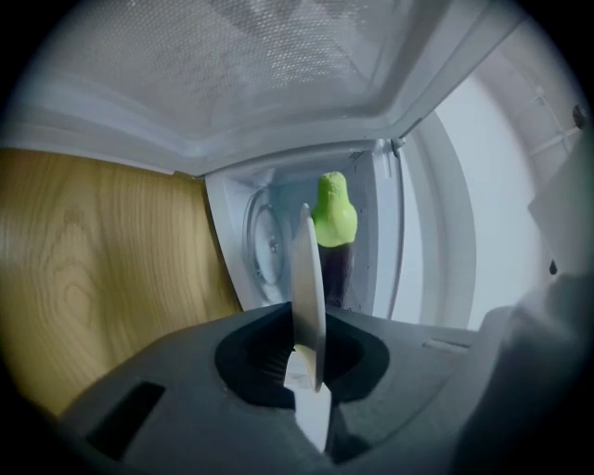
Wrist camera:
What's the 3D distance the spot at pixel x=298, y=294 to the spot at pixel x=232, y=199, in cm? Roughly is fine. approx 15 centimetres
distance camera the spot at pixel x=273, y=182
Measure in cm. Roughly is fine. Depth: 32 centimetres.
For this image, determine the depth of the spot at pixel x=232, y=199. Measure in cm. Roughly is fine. Roughly 18 centimetres from the viewpoint.
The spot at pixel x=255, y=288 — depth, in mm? Around 203 millimetres.
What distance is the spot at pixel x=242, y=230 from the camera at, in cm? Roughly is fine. It's roughly 19 centimetres from the lens.
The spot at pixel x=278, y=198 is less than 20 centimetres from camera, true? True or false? False
